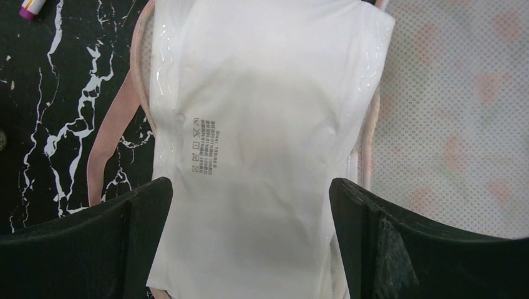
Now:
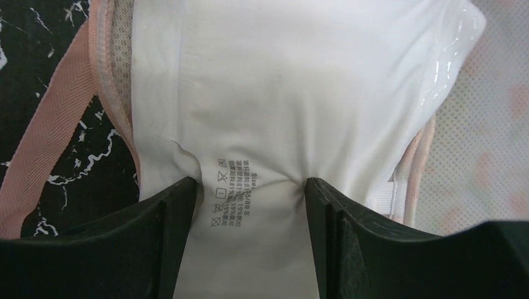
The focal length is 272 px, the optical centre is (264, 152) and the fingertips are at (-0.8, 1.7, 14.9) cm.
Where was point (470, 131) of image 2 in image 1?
[434, 115]
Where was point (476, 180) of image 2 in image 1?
[447, 162]
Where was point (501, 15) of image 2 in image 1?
[457, 12]
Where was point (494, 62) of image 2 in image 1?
[454, 53]
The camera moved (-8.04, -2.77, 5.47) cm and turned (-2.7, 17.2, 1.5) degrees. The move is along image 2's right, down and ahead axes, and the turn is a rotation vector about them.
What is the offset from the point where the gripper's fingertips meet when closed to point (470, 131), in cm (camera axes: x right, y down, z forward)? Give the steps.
Same point in image 1: (434, 115)
Lens distortion: small
Without the rotation = (434, 115) rotated by (2.7, -17.2, -1.5) degrees = (336, 104)
Disparity in x = 336 - 470 = -134 px
Pixels from centre = 336 - 264 = 72 px
Depth = (focal length × move right - pixels from centre × move ahead) / disparity = (272 × (-8.04) - 72 × 5.47) / (-134) = (-2186.88 - 393.84) / (-134) = -2580.72 / (-134) = 19.3 cm
Right of the camera ≈ 14.8 cm
Down from the camera ≈ -1.5 cm
Offset = (right, down, depth) - fingertips = (14.8, -1.5, 19.3) - (-0.8, 1.7, 14.9) = (15.6, -3.2, 4.4) cm
Would closing now pinch that exact spot? no
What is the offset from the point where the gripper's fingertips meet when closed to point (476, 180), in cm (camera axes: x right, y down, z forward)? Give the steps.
Same point in image 1: (447, 162)
Lens distortion: small
Without the rotation = (447, 162) rotated by (2.7, -17.2, -1.5) degrees = (346, 145)
Disparity in x = 346 - 476 = -130 px
Pixels from centre = 346 - 264 = 82 px
Depth = (focal length × move right - pixels from centre × move ahead) / disparity = (272 × (-8.04) - 82 × 5.47) / (-130) = (-2186.88 - 448.54) / (-130) = -2635.42 / (-130) = 20.3 cm
Right of the camera ≈ 16.1 cm
Down from the camera ≈ 2.1 cm
Offset = (right, down, depth) - fingertips = (16.1, 2.1, 20.3) - (-0.8, 1.7, 14.9) = (16.9, 0.4, 5.4) cm
Would closing now pinch that exact spot? no
